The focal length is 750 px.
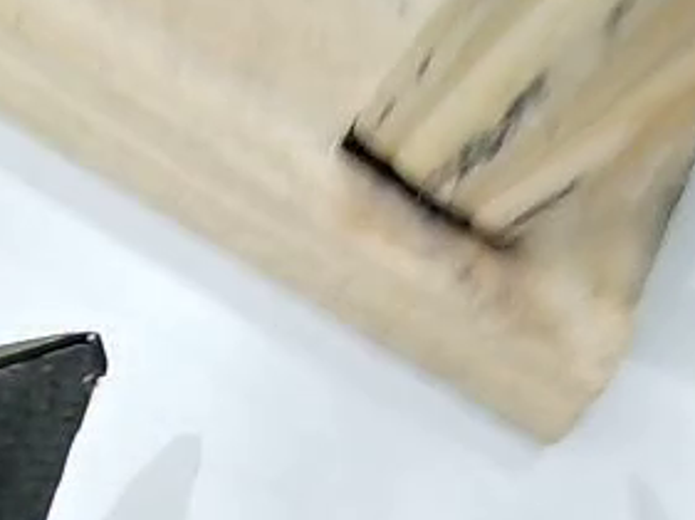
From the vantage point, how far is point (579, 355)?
0.143 meters

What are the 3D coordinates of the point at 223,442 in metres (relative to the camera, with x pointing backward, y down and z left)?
(-0.141, 0.034, 0.023)

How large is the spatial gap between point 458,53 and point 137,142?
71mm

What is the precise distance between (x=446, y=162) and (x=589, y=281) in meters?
0.042

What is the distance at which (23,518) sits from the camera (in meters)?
0.089

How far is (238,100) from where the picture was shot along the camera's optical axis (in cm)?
16.0

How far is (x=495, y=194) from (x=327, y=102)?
0.047 m

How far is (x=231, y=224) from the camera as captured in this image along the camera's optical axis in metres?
0.161

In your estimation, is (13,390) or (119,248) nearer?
(13,390)

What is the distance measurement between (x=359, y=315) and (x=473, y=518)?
0.048 m

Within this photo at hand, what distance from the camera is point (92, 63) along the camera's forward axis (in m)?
0.158

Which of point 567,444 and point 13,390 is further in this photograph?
point 567,444

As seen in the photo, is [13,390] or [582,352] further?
[582,352]

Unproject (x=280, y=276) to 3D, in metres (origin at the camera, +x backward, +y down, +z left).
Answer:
(-0.162, 0.004, 0.014)

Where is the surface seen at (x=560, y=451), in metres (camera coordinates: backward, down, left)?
(-0.155, 0.042, -0.046)

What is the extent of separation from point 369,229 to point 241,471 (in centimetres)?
5.2

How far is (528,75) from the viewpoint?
0.377ft

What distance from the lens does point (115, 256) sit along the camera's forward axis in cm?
16.0

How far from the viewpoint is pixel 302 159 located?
154 mm

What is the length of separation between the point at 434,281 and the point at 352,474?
4.0 centimetres

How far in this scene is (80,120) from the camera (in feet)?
0.540
